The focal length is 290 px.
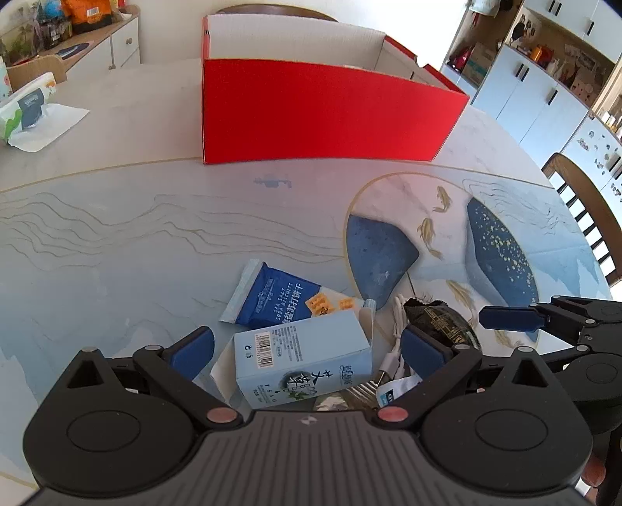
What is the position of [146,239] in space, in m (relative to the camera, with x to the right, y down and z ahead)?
(-0.125, -0.015, 0.202)

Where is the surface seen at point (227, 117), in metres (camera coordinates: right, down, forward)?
(-0.066, -0.118, 0.217)

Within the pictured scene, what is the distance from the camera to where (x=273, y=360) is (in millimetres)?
139

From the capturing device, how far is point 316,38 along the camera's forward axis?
13.23 inches

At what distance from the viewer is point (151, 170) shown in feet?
0.791

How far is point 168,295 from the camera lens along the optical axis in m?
0.183

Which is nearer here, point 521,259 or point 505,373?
point 505,373

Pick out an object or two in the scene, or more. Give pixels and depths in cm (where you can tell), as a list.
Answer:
- blue biscuit packet (272, 299): 18.2 cm
- light blue carton (301, 356): 13.9 cm
- table (117, 248): 19.2 cm
- white cable (395, 351)
- red box (318, 113): 23.7 cm

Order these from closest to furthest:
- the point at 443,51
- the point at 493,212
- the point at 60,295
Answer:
the point at 60,295 → the point at 493,212 → the point at 443,51

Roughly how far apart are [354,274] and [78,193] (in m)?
0.267

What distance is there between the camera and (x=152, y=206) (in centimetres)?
21.9

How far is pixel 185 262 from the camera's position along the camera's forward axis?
7.83 inches

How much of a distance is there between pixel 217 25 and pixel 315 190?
27.5cm

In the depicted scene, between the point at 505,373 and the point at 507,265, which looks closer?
the point at 505,373

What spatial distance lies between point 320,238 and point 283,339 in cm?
10.8

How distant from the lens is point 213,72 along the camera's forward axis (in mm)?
176

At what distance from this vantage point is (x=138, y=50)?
715 millimetres

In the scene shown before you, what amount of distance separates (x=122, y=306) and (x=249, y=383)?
110 millimetres
